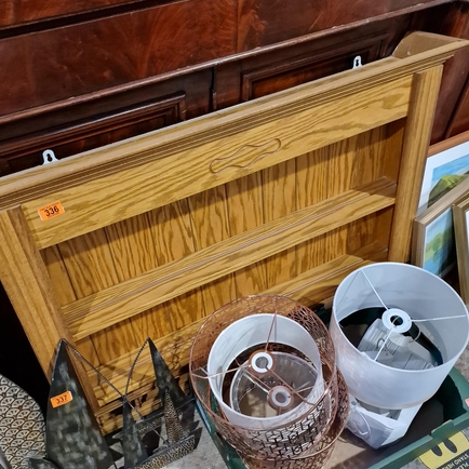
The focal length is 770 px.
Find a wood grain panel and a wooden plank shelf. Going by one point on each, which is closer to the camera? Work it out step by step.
Wood grain panel: at (198, 162), depth: about 156.2 cm
Wooden plank shelf: at (225, 259), depth: about 177.6 cm
Depths: 156.2 < 177.6
Closer to the camera: wood grain panel
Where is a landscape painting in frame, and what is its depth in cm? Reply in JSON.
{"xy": [440, 244], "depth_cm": 212.9}
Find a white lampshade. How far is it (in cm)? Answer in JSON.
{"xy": [420, 312], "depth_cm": 196.1}
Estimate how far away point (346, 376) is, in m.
1.798
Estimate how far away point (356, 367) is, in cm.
175.0
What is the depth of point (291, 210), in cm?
186.7
